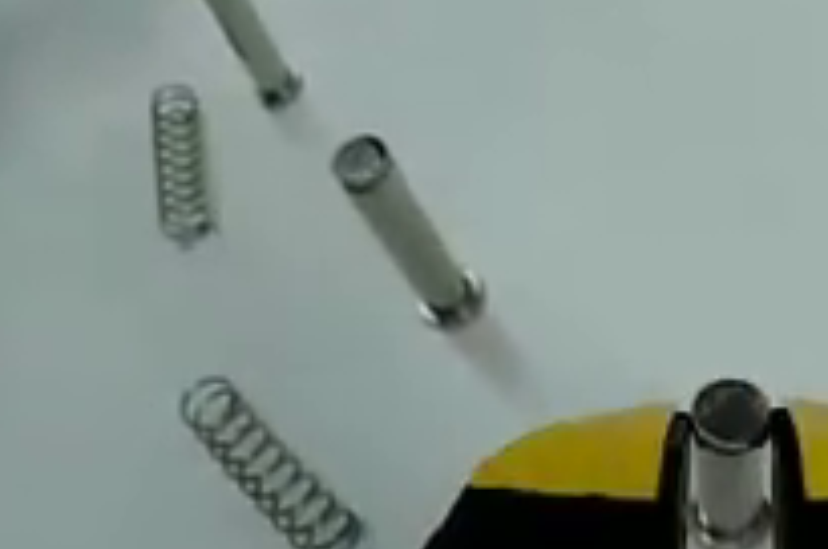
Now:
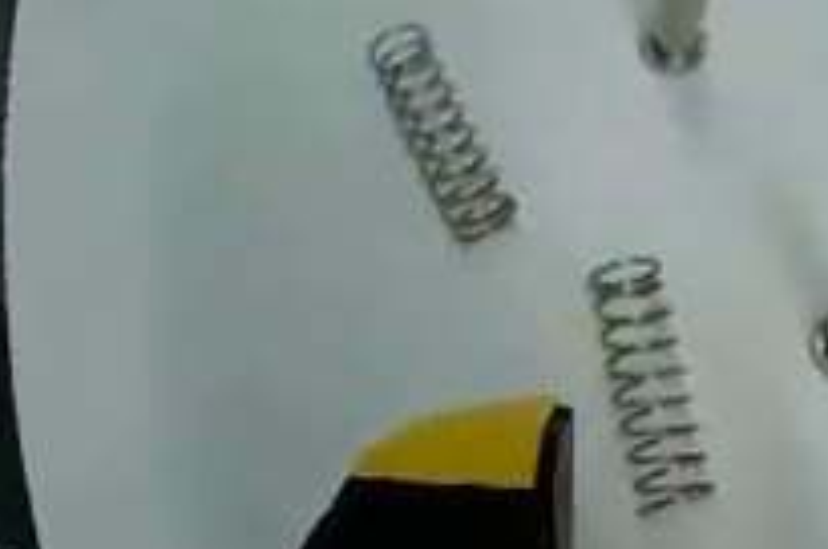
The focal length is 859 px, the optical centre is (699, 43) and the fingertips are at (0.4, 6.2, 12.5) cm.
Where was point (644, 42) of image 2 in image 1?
[426, 306]
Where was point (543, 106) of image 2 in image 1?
[356, 409]
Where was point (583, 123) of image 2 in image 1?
[396, 410]
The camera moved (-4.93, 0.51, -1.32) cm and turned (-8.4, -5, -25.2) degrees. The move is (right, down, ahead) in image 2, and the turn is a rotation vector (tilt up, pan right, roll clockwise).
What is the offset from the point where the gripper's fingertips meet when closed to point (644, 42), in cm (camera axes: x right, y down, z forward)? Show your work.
Same point in image 1: (426, 306)
Lens distortion: too large to triangulate
Depth ≈ 21.4 cm
Right of the camera = (x − centre x) × depth ÷ focal length = (644 − 699) × 21.4 ÷ 859 = -1.4 cm
Down from the camera = (y − centre y) × depth ÷ focal length = (42 − 43) × 21.4 ÷ 859 = 0.0 cm
Offset = (right, down, depth) − fingertips = (-1.4, 0.0, 21.4) − (0.4, 6.2, 12.5) = (-1.8, -6.2, 8.9) cm
Between the fingers? no
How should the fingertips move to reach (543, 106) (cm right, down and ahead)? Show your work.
Same point in image 1: (356, 409)
Lens distortion: too large to triangulate
Depth ≈ 19.9 cm
Right of the camera = (x − centre x) × depth ÷ focal length = (543 − 699) × 19.9 ÷ 859 = -3.6 cm
Down from the camera = (y − centre y) × depth ÷ focal length = (106 − 43) × 19.9 ÷ 859 = 1.5 cm
Offset = (right, down, depth) − fingertips = (-3.6, 1.5, 19.9) − (0.4, 6.2, 12.5) = (-4.0, -4.7, 7.4) cm
Between the fingers? no
